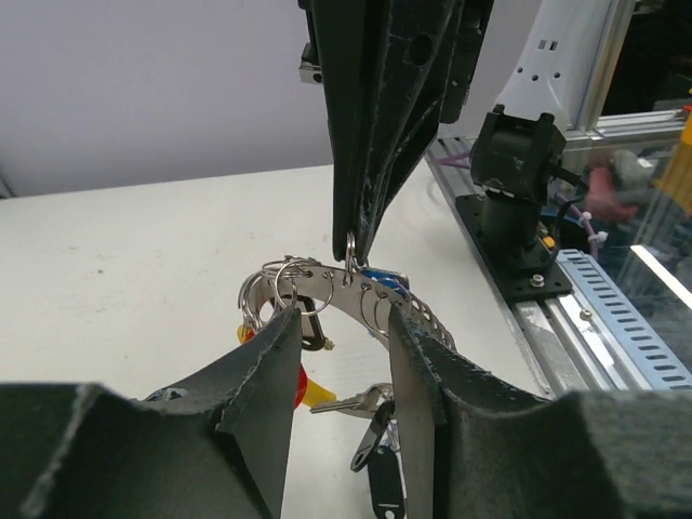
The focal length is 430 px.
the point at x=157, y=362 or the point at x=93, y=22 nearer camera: The point at x=157, y=362.
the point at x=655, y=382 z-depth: 13in.
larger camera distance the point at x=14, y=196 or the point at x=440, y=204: The point at x=14, y=196.
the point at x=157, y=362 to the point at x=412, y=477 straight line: 14in.
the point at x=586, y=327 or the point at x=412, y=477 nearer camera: The point at x=412, y=477.
